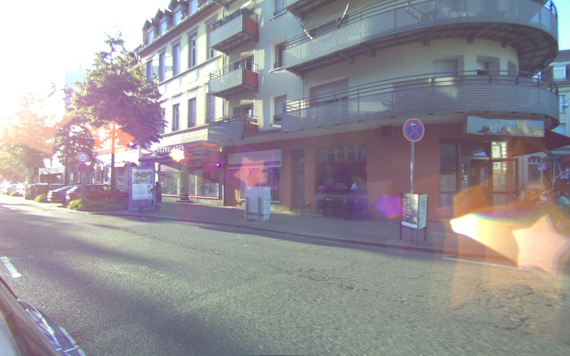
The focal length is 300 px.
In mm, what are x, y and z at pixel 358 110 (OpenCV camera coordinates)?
(2948, -2453, 11218)

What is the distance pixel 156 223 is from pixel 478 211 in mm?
13561

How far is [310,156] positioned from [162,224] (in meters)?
7.24

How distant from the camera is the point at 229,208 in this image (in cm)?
1770

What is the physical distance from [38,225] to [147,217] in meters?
4.14

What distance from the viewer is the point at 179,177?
917 inches

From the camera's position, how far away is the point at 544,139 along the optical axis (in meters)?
12.8

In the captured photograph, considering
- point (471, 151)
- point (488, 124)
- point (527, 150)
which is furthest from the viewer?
point (527, 150)

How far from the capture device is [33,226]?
34.6 feet

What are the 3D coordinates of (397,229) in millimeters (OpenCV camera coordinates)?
(3756, 1630, 9518)

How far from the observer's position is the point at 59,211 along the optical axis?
1810 centimetres

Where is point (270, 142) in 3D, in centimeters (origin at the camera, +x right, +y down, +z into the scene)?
(-55, -181, 1622)

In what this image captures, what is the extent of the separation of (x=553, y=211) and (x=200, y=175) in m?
19.1

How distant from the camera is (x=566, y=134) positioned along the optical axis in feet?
37.7

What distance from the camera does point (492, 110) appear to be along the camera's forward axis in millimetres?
9830

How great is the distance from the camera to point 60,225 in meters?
11.2

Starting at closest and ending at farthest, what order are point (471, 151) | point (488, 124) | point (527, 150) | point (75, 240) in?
point (75, 240)
point (488, 124)
point (471, 151)
point (527, 150)

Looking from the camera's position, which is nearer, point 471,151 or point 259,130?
point 471,151

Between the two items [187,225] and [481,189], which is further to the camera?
[481,189]

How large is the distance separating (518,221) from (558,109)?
13.6 ft

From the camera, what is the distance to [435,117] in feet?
34.6

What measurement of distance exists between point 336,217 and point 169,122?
17236mm

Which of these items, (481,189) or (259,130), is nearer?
(481,189)
